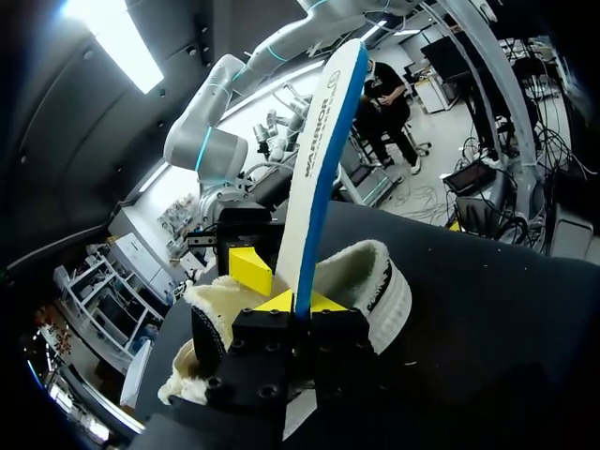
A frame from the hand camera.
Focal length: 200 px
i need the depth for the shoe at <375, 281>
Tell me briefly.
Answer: Its depth is about 0.4 feet.
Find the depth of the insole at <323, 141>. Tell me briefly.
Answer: Roughly 0.3 feet.
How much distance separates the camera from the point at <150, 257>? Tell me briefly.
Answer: The point at <150, 257> sits about 11.2 feet away.
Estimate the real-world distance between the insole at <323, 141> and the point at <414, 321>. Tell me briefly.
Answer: Estimated: 0.4 feet.
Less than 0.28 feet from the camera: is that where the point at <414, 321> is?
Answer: no
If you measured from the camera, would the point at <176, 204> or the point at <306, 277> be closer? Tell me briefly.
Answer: The point at <306, 277> is closer.
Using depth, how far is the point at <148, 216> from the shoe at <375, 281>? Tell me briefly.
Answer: About 17.7 feet.
